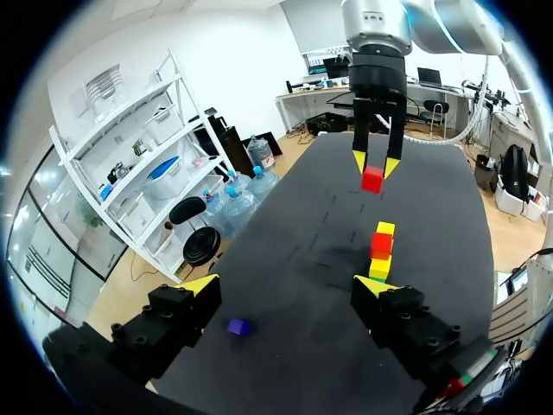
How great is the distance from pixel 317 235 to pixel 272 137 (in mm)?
1975

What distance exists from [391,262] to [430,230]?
13.4 centimetres

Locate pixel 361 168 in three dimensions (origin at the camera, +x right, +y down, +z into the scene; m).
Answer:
(0.115, -0.065, 0.250)

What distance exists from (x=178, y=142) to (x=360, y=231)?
188.0cm

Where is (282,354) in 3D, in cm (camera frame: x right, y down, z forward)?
(-0.5, 25.8, 25.3)

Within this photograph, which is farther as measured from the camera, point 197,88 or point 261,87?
point 261,87

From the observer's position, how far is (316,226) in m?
0.441

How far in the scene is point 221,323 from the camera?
1.064ft

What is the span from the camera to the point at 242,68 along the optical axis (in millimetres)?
1866

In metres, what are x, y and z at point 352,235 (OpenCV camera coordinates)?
(0.154, 0.055, 0.391)

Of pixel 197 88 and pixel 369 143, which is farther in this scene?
pixel 197 88

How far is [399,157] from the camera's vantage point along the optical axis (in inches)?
8.18

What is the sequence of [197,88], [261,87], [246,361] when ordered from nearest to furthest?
[246,361] < [197,88] < [261,87]

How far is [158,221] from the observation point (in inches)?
45.70

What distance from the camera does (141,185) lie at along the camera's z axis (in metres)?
1.257

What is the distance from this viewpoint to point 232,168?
166.4 centimetres

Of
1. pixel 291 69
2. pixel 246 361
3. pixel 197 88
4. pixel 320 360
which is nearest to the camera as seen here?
pixel 320 360

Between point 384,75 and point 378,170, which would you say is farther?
point 378,170

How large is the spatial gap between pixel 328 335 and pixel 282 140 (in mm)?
2877

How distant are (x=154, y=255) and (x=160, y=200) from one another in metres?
0.482

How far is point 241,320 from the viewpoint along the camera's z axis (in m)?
0.322

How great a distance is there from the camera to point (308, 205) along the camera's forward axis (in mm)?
506

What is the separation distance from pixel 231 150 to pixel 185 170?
0.632m
